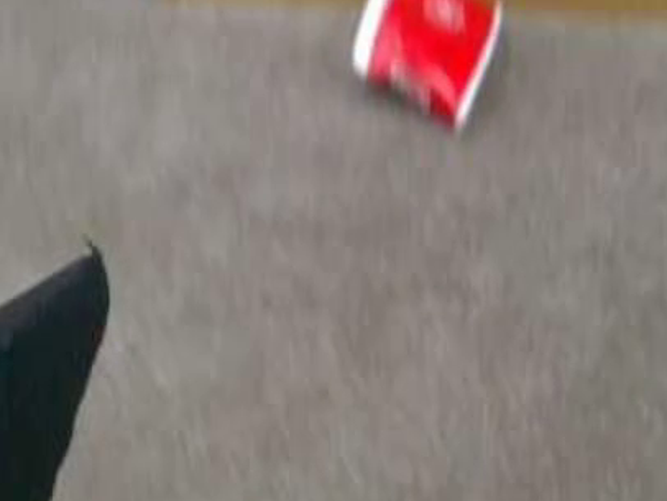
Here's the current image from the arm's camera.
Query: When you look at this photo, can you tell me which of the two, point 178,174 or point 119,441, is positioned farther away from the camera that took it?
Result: point 178,174
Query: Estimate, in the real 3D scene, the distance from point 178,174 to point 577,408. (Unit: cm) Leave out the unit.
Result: 34.4
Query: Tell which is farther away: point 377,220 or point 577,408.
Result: point 377,220
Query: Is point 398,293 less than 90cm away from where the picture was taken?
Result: Yes
